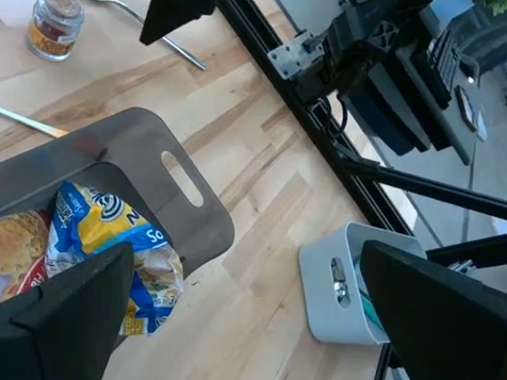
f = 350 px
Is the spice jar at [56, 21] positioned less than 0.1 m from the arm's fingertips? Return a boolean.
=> false
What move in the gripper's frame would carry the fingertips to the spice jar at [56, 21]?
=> left 0.151 m; up 0.096 m; forward 0.235 m
